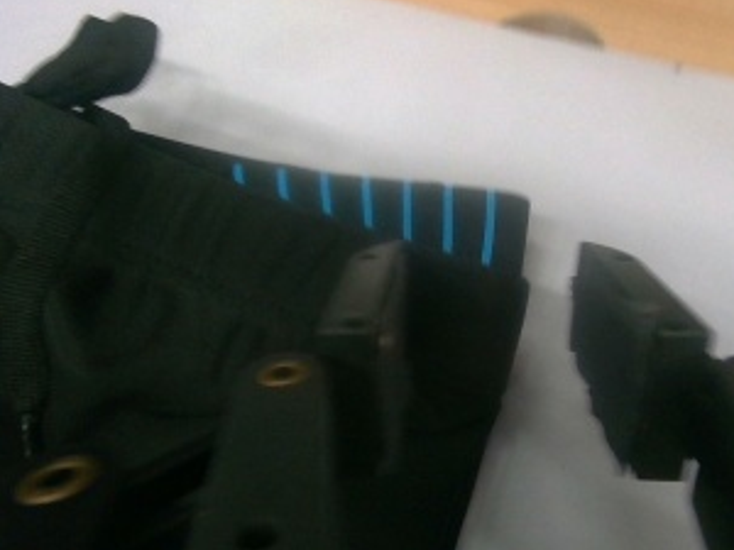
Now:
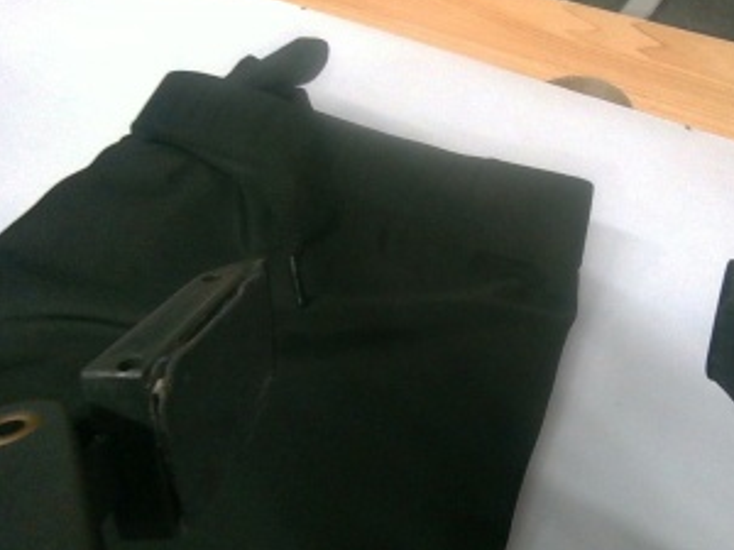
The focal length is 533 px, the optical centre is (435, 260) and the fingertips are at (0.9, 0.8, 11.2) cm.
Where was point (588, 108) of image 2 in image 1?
[547, 62]
